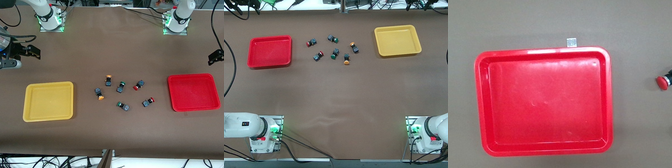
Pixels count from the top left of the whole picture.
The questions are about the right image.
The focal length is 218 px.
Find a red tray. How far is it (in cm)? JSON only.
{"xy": [481, 105], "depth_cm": 54.3}
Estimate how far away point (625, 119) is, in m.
0.567
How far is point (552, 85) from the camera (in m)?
0.557
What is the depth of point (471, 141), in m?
0.581
